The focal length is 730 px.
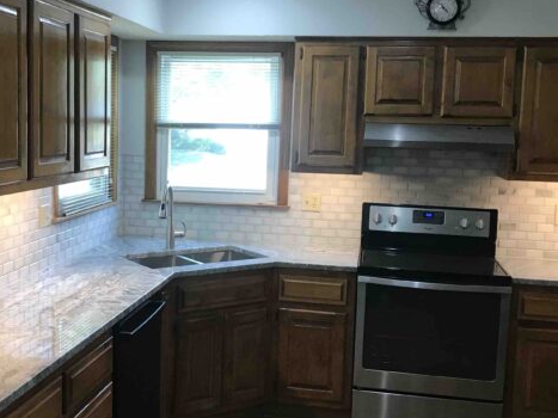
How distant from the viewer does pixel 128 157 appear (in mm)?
4421

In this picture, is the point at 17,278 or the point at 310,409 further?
the point at 310,409

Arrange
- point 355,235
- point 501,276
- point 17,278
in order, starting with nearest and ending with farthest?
point 17,278, point 501,276, point 355,235

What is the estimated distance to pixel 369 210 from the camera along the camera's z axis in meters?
4.28

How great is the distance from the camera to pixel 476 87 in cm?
393

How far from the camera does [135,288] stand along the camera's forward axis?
3.13m

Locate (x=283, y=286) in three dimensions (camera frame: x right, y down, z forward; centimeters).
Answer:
(2, 41, 390)

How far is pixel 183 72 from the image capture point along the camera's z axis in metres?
4.34

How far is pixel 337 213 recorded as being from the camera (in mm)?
4376

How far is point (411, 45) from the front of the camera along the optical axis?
13.0ft

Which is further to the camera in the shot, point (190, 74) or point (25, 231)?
point (190, 74)

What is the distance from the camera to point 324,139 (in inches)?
159

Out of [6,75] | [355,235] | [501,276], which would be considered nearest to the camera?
[6,75]

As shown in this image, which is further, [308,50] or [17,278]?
[308,50]

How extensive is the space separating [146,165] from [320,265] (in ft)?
4.25

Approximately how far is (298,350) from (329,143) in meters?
1.13

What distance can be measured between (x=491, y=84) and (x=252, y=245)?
5.24 ft

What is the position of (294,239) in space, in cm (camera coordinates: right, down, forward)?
(9, 18, 440)

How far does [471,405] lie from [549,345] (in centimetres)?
49

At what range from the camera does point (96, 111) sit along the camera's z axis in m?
3.23

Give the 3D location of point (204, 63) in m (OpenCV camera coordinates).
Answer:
(-0.44, -0.86, 4.32)

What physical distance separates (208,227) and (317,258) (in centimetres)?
77

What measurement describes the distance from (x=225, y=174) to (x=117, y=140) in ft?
2.24
